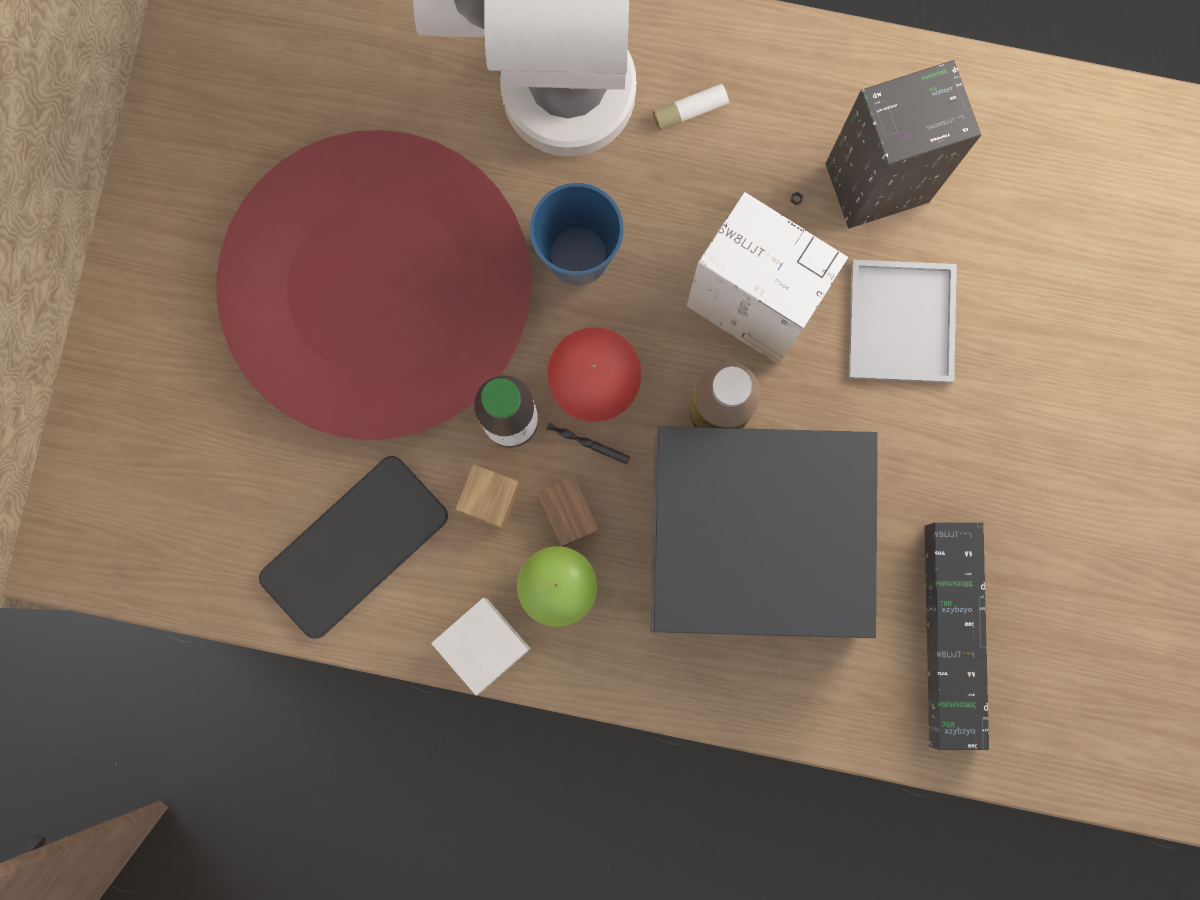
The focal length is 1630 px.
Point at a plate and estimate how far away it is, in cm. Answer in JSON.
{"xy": [373, 284], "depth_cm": 141.3}
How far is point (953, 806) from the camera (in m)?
2.108
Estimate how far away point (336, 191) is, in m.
1.417
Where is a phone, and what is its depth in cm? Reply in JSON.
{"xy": [353, 547], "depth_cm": 138.4}
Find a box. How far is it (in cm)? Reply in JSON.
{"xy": [901, 143], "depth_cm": 122.6}
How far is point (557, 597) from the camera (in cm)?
132.7
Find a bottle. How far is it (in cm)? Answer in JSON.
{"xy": [506, 411], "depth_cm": 126.3}
